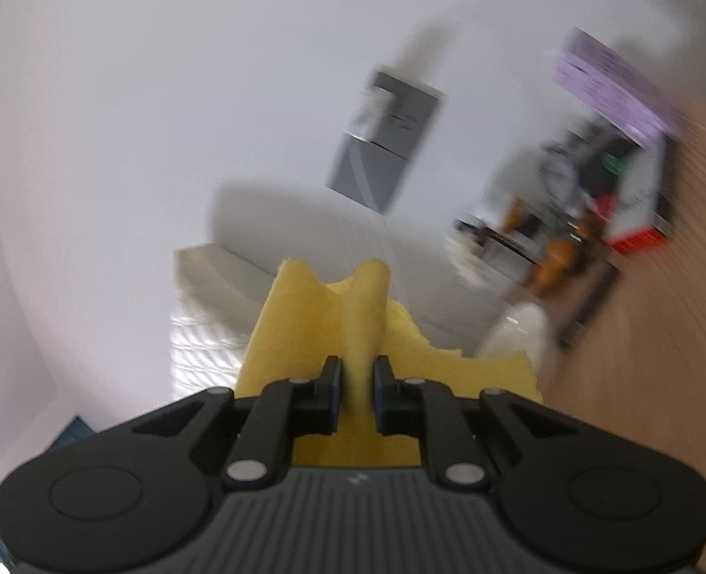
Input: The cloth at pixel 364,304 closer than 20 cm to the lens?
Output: yes
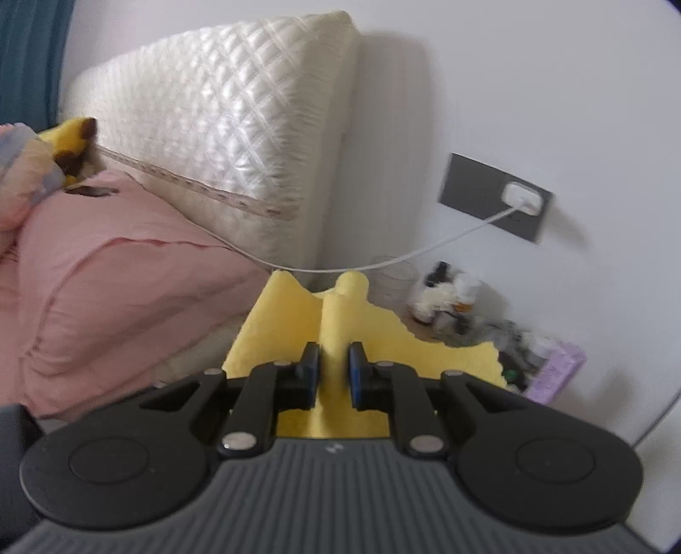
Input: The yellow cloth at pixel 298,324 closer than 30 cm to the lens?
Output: yes
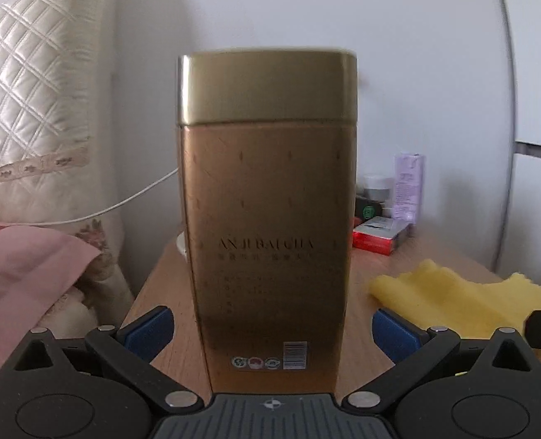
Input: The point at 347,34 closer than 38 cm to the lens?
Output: no
